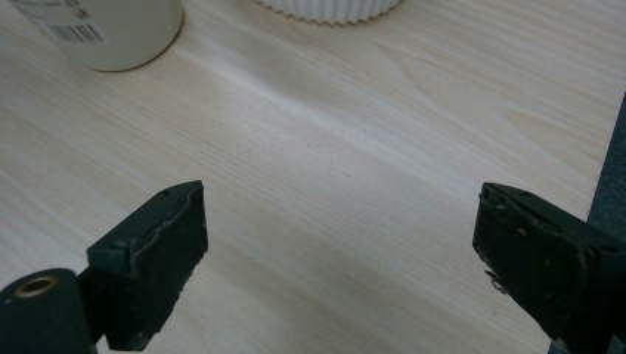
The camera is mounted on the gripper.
- What margin of depth does the point at <467, 44> have over the point at <191, 193>?
A. 10.2 inches
B. 4.7 inches
C. 21.9 inches
D. 47.2 inches
- B. 4.7 inches
- Estimate the real-world distance between the point at <461, 162> and the point at <467, 44>.
A. 6.3 inches
B. 3.3 inches
C. 12.0 inches
- B. 3.3 inches
- I want to know how far the point at <507, 126> is from the camera.
A. 3.9 inches
B. 7.4 inches
- B. 7.4 inches
